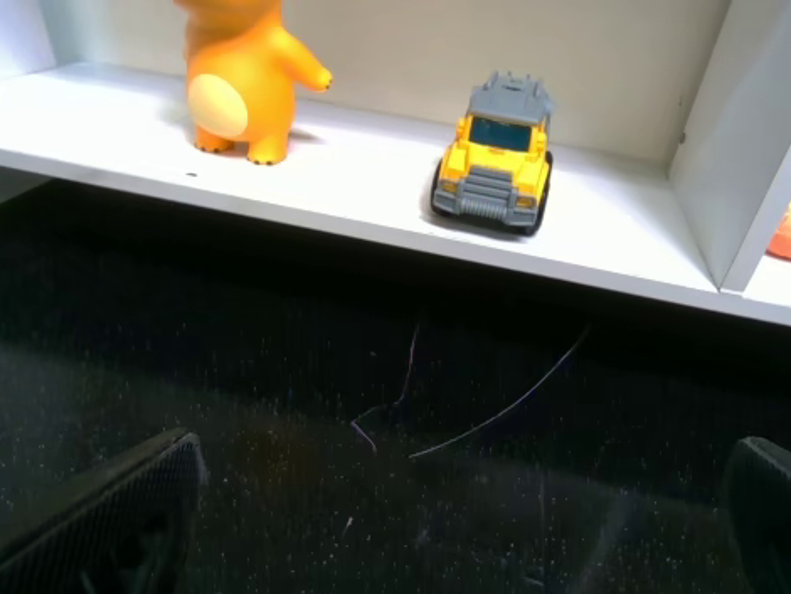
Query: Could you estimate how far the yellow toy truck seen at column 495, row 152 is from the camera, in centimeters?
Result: About 28.5 cm.
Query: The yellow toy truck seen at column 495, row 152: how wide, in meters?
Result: Looks like 0.053 m.
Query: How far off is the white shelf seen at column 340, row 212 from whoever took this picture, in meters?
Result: 0.305 m, roughly.
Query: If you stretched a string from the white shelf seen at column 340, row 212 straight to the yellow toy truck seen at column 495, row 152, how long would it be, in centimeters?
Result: It comes to 9.1 cm.
